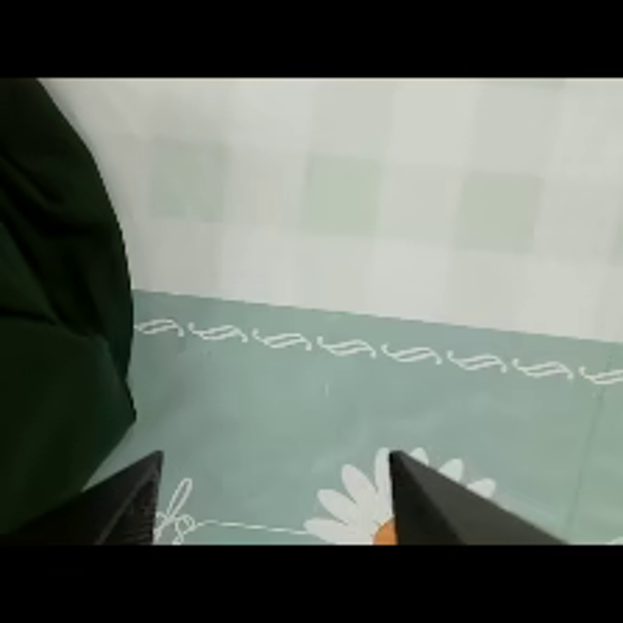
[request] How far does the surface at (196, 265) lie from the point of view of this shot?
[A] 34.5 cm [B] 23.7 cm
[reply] [A]
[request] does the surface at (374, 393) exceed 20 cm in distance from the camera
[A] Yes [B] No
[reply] [A]
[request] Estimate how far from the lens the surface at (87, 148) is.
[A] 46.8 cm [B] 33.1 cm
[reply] [B]
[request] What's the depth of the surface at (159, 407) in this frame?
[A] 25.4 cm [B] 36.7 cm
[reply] [B]
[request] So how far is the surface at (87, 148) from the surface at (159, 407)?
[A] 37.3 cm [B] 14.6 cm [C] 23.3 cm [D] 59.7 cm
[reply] [B]
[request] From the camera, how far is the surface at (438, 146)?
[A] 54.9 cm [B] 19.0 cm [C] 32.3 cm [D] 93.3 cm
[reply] [C]
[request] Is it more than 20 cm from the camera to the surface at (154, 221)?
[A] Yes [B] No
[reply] [A]
